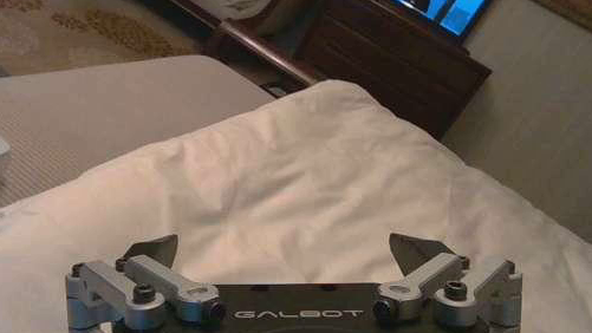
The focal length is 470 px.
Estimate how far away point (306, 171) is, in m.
0.846
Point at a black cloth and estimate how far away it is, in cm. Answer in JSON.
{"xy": [418, 0], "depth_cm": 326.0}
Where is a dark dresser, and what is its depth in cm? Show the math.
Pixel: (360, 41)
Edge pixels: (316, 16), (467, 101)
Apparent span = sqrt((467 - 316)^2 + (101 - 16)^2) = 173 px
True span: about 109.5 cm
Depth = focal length * true span / apparent span = 470 * 109.5 / 173 = 297.5 cm
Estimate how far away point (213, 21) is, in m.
3.086
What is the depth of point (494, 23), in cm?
315.4
